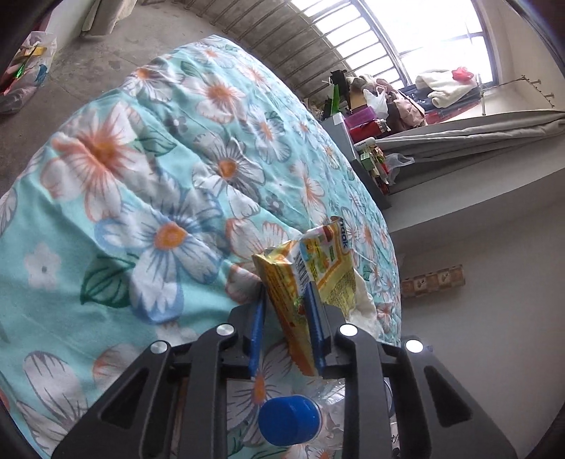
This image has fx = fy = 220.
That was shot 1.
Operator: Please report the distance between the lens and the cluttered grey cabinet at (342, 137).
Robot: roughly 936 mm
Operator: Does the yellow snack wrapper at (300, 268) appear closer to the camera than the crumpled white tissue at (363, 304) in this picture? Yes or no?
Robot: yes
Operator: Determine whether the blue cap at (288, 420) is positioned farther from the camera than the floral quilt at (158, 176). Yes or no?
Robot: no
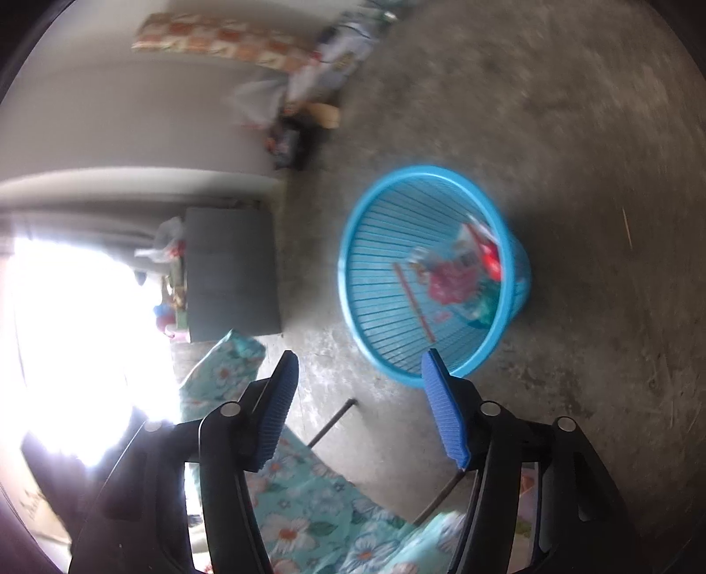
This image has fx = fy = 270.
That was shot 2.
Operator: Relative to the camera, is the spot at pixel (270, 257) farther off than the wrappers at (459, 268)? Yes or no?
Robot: yes
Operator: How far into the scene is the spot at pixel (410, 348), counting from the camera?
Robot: roughly 354 mm
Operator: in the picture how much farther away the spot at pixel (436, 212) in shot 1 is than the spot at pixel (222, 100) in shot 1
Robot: roughly 960 mm
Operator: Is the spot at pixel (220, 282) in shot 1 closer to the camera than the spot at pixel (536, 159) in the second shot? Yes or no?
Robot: yes
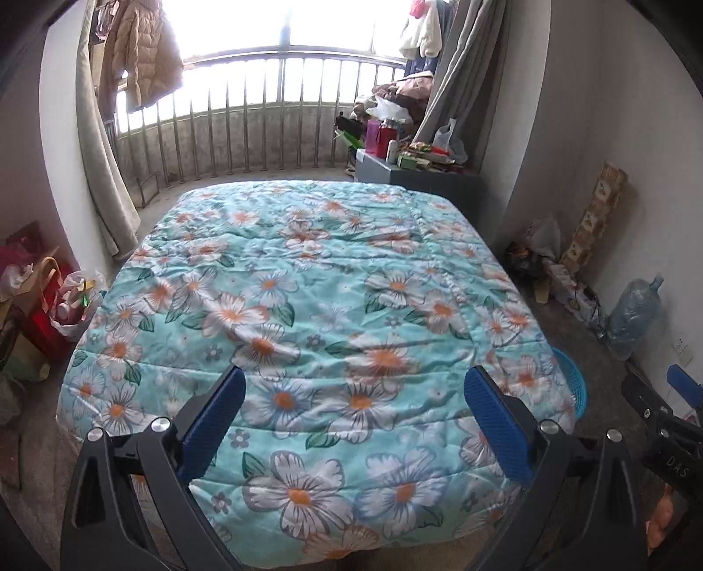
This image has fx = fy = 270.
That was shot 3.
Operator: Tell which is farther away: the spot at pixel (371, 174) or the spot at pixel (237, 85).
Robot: the spot at pixel (237, 85)
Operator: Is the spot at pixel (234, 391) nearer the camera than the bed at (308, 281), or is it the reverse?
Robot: the spot at pixel (234, 391)
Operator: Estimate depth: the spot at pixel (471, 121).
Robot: roughly 1165 mm
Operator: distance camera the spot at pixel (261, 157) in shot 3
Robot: roughly 2002 mm
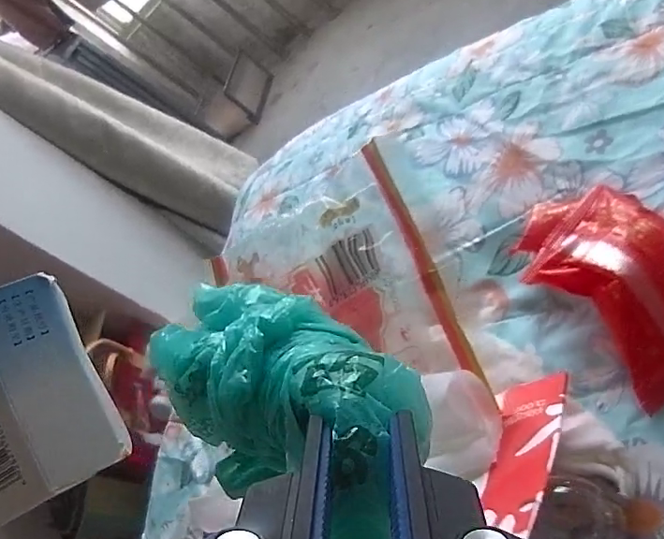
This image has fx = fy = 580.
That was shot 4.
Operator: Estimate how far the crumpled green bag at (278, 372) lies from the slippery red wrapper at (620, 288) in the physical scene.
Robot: roughly 155 mm
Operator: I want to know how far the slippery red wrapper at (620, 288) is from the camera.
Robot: roughly 213 mm
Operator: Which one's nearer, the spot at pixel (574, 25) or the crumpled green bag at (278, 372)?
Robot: the crumpled green bag at (278, 372)
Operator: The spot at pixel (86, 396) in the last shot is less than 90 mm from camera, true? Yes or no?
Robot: no
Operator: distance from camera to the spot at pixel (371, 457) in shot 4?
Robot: roughly 114 mm
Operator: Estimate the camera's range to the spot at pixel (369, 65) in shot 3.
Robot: roughly 1639 mm
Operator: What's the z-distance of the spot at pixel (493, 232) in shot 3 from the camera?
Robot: roughly 1301 mm
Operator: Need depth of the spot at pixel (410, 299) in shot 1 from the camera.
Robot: roughly 1540 mm
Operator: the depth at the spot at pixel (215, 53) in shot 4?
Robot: roughly 2404 mm
